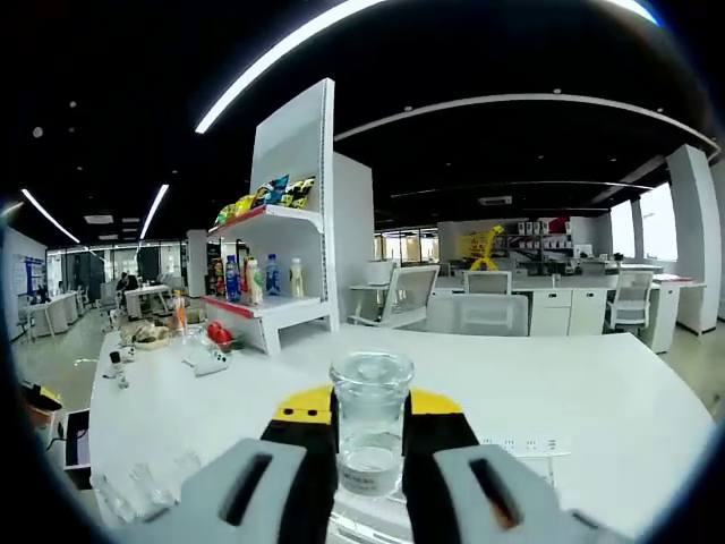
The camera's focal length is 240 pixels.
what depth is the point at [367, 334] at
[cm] 101.6 cm.
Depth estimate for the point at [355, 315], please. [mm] 2880 mm.
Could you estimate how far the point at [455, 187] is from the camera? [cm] 453.9 cm.
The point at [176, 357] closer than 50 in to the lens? Yes.
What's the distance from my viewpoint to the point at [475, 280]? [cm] 199.1 cm.
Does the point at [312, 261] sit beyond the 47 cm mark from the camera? Yes.
